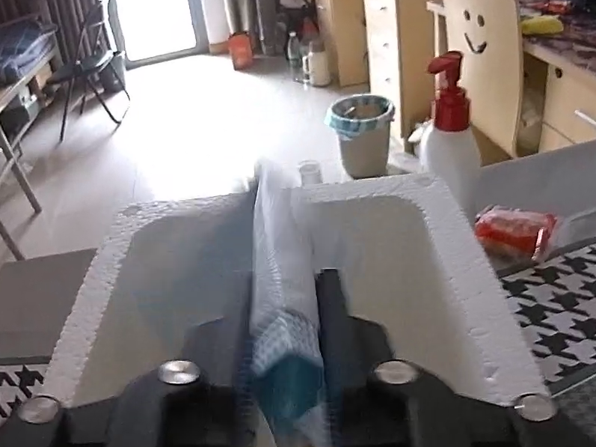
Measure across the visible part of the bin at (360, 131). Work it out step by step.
Real size ≈ 22.4 cm
Opposite edges: (335, 132), (389, 139)
Size in pixels = sqrt((389 - 335)^2 + (139 - 132)^2) = 54 px
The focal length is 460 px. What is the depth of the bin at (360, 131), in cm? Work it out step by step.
Distance from the camera = focal length * real size / size in pixels = 460 * 22.4 / 54 = 190.8 cm
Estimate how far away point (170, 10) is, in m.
3.65
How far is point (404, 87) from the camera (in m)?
1.87
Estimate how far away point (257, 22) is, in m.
3.38
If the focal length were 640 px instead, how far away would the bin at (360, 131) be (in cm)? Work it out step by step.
Distance from the camera = focal length * real size / size in pixels = 640 * 22.4 / 54 = 265.5 cm
